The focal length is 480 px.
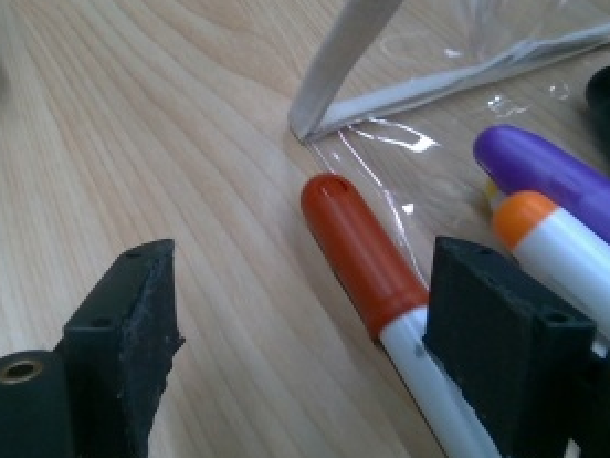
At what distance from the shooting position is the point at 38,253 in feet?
0.41

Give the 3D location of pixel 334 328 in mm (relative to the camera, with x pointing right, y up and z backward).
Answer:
(7, -25, -124)

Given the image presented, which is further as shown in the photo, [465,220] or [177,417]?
[465,220]

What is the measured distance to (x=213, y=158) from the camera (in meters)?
0.15

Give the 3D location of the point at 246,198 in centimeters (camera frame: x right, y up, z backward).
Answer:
(-1.8, 0.9, -14.5)

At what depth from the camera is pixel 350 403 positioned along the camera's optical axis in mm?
113

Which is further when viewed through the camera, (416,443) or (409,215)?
(409,215)

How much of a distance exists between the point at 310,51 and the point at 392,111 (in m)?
0.04

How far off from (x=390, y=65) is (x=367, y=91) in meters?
0.02

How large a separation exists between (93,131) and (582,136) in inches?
6.62

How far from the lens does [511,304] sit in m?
0.07

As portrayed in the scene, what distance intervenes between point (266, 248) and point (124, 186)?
1.87 inches

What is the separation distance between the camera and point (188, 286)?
0.410ft

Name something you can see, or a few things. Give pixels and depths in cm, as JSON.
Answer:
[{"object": "red-capped marker", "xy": [356, 246], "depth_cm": 12.2}]

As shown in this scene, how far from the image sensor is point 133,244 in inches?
5.12

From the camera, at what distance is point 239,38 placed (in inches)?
7.48

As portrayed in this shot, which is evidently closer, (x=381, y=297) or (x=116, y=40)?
(x=381, y=297)

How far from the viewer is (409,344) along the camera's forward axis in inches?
4.31
